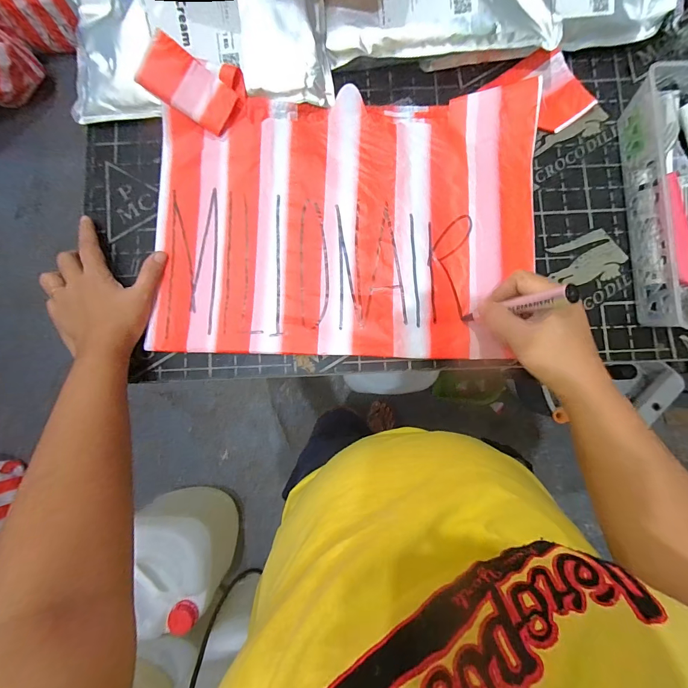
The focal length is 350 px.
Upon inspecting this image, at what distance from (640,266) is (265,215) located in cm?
41.6

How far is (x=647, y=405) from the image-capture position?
99.1 centimetres

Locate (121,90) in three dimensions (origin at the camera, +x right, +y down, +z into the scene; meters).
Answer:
(-0.258, -0.294, 0.402)

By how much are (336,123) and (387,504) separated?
40.9 centimetres

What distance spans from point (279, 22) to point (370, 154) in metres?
0.171

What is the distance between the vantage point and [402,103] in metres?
0.415

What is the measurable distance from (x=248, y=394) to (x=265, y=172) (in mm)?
990

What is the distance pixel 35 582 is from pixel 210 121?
1.431ft

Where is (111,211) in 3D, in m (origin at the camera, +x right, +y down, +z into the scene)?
(-0.272, -0.155, 0.406)

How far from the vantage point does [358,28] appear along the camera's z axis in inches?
15.37

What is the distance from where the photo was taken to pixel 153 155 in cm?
40.9

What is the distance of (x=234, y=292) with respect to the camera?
386 mm

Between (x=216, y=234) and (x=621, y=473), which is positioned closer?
(x=621, y=473)

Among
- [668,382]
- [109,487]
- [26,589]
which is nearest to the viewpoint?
[26,589]

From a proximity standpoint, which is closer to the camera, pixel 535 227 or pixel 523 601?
pixel 523 601

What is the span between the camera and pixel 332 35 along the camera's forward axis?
0.396m

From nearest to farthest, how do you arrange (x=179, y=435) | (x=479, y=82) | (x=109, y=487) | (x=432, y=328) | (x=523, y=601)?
(x=523, y=601) < (x=109, y=487) < (x=432, y=328) < (x=479, y=82) < (x=179, y=435)

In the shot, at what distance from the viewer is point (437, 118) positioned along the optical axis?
1.339ft

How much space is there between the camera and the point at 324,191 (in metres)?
0.401

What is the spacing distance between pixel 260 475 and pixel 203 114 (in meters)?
1.115

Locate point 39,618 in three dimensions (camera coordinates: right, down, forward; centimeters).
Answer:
(-16.9, 15.2, 19.3)

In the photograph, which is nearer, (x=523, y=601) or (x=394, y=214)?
(x=523, y=601)

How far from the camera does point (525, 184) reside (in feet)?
1.305
